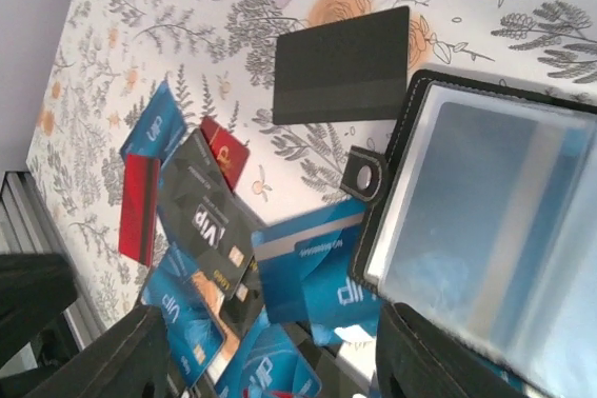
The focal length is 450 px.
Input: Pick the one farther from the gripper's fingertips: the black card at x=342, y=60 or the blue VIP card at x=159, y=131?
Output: the blue VIP card
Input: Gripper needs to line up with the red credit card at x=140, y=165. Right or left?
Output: left
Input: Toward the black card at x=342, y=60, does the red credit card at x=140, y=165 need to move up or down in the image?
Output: up
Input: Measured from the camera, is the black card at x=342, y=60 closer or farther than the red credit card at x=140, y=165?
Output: closer
